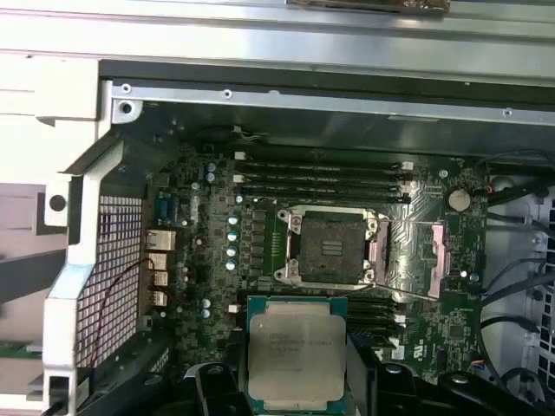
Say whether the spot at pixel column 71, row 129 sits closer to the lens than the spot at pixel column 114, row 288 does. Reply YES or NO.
YES
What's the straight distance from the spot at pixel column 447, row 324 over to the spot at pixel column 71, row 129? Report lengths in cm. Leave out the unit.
33.8
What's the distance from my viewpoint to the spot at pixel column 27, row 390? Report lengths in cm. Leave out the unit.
33.5
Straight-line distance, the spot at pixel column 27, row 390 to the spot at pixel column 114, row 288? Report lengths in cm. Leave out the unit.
20.7
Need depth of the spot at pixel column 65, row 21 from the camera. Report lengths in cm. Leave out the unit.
33.7
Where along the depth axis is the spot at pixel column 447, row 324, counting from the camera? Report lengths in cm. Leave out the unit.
32.1
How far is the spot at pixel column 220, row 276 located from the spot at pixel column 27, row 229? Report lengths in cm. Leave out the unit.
19.5
